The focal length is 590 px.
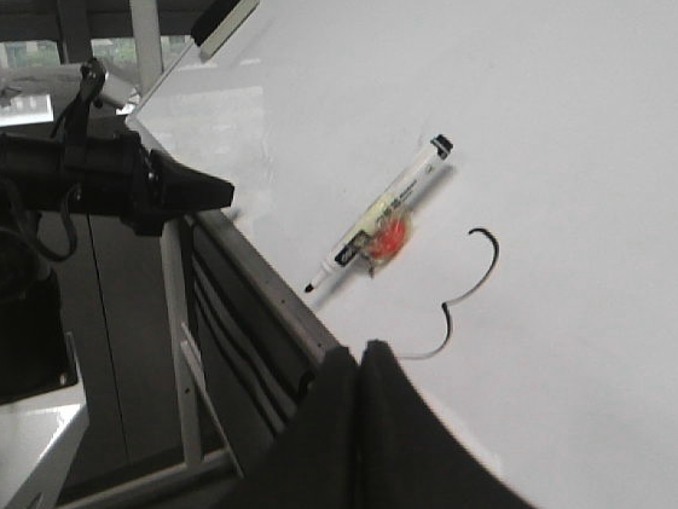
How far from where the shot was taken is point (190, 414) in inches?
50.40

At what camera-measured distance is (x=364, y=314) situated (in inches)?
15.14

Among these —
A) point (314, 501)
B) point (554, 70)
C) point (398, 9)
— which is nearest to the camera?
point (314, 501)

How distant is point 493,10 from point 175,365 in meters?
0.997

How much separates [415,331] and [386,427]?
0.270m

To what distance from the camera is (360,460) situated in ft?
0.313

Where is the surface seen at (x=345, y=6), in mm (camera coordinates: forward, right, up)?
(632, 7, 268)

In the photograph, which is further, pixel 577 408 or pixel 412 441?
pixel 577 408

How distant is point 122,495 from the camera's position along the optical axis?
51.32 inches

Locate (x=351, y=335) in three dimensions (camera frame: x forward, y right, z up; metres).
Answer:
(0.383, 0.008, -0.052)

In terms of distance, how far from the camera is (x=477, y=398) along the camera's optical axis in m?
0.304

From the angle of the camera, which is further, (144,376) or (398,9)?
(144,376)

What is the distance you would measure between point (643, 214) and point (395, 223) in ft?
0.497

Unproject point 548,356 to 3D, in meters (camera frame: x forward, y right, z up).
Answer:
(0.289, 0.102, -0.049)

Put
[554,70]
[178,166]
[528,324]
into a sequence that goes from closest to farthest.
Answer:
[528,324] → [554,70] → [178,166]

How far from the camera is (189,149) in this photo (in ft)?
2.411

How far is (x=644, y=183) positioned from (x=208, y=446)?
1252 millimetres

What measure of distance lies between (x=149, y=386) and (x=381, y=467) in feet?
4.200

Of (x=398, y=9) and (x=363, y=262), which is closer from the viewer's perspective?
(x=363, y=262)

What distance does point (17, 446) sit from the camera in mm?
470

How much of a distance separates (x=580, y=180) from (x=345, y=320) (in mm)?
170

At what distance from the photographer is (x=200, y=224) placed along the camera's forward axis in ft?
2.048

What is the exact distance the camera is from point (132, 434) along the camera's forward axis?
1.293 meters
